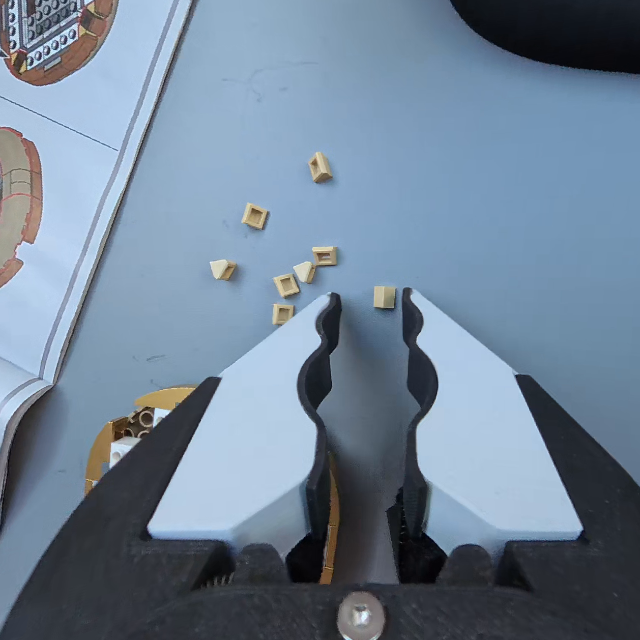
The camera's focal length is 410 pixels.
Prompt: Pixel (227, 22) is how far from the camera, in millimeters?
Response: 165mm

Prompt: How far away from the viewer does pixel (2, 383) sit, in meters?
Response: 0.186m

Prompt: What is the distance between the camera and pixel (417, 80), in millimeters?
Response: 148mm

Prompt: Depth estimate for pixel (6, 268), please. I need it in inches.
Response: 7.6in

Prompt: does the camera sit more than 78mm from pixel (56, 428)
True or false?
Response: true

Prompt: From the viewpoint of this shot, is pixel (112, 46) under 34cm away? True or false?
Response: true

